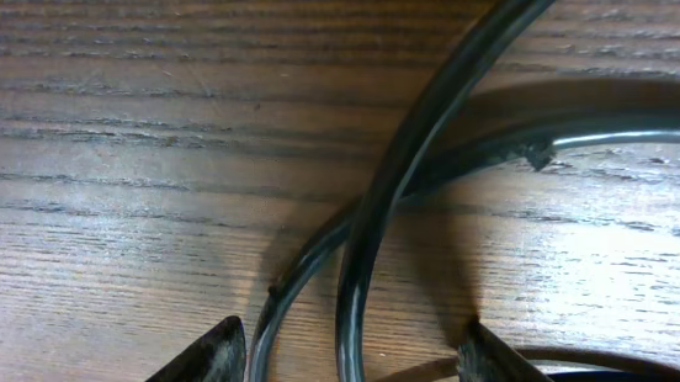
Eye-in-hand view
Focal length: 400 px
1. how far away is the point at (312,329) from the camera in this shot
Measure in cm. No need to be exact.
~11 cm.
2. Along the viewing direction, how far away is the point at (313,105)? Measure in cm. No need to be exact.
~8 cm.
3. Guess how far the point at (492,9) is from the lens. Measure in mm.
~61 mm.
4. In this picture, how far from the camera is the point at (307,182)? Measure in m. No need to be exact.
~0.08 m.
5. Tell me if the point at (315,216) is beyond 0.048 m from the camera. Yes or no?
Yes.
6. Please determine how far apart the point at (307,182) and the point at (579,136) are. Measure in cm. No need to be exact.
~5 cm.
